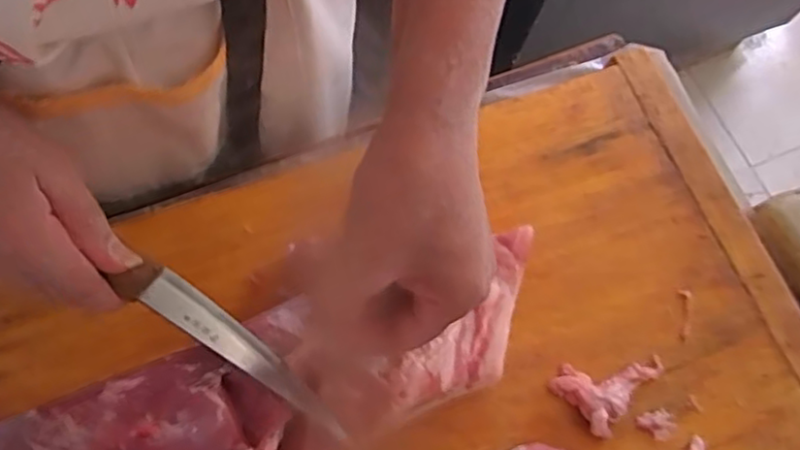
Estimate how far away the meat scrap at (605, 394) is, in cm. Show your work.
Opposite edges: (658, 358), (594, 436)
Real span ≈ 6.7 cm
Span in pixels = √((658 − 594)² + (436 − 358)²) = 101 px
Focal length ≈ 660 px
Depth = focal length × real span / span in pixels = 660 × 6.7 / 101 = 43.8 cm
